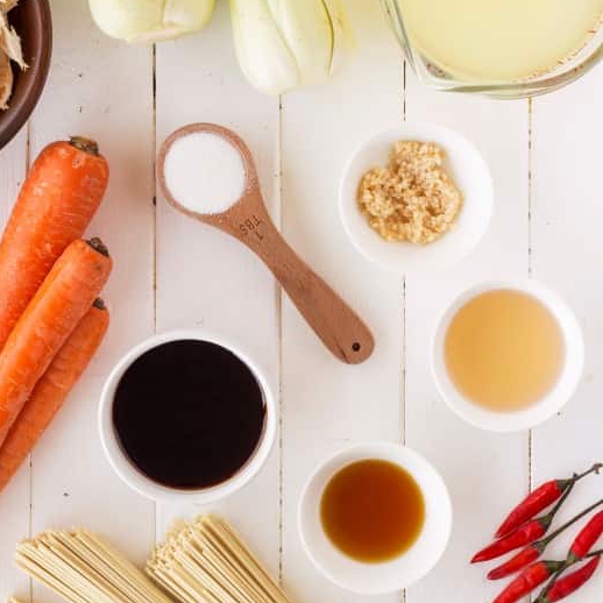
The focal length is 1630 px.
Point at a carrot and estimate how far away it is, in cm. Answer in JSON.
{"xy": [7, 299], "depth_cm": 69.8}
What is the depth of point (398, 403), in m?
0.723
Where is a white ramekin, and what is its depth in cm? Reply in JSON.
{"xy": [128, 463], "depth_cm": 69.5}
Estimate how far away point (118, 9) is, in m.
0.670
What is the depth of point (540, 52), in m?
0.664
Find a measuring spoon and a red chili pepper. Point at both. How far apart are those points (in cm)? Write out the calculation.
Measuring spoon: pixel (276, 253), depth ≈ 70.5 cm
Red chili pepper: pixel (522, 588), depth ≈ 71.2 cm
Gap in the image plane ≈ 18.2 cm
Depth gap = 71.2 - 70.5 = 0.7 cm
Straight-line distance = √(gap in the image plane² + depth gap²) = √(18.2² + 0.7²) = 18.2 cm
